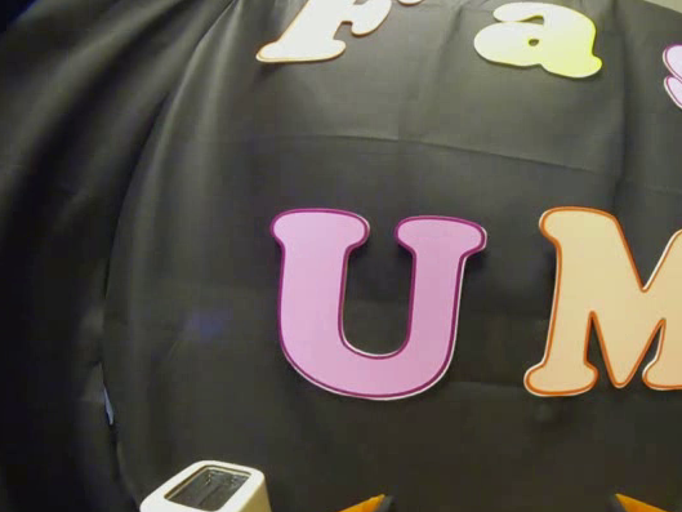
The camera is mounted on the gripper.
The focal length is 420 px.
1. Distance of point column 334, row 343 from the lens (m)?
about 0.578 meters
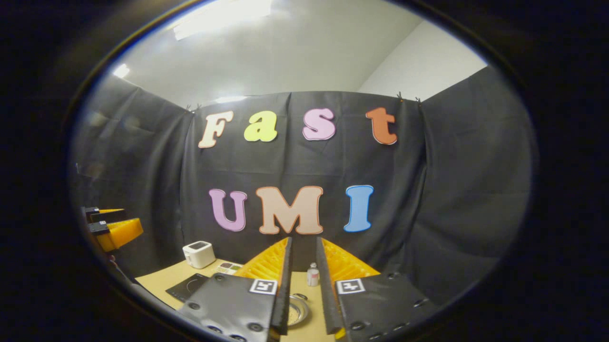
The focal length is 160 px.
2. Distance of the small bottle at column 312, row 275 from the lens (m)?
about 0.601 meters
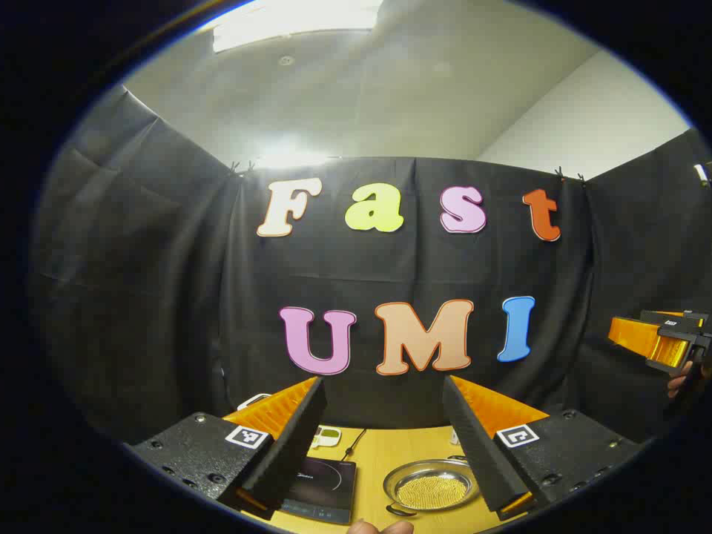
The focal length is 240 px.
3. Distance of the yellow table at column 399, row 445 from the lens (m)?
about 0.621 meters
